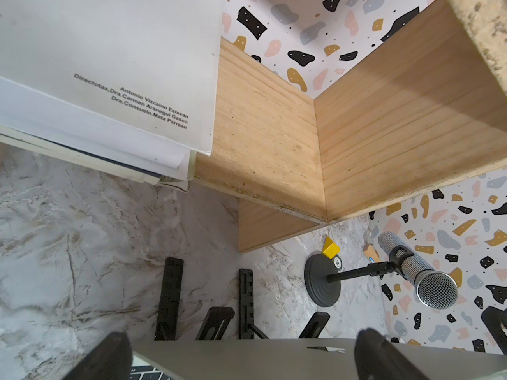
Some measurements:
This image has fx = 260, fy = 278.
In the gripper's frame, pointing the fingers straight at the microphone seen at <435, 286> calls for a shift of 26 cm to the right and 18 cm down.
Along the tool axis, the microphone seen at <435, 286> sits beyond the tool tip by 21 cm.
